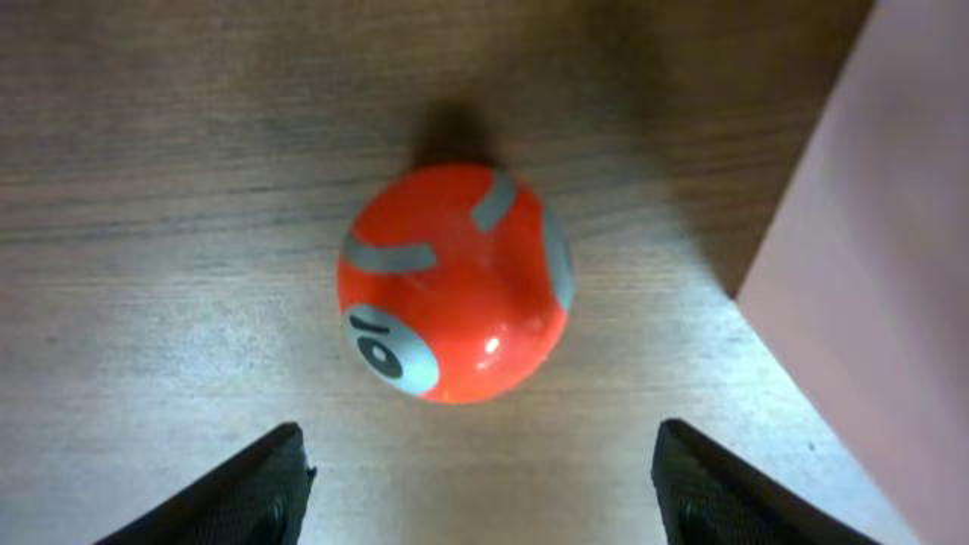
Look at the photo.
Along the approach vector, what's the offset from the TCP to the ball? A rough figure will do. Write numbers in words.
two centimetres
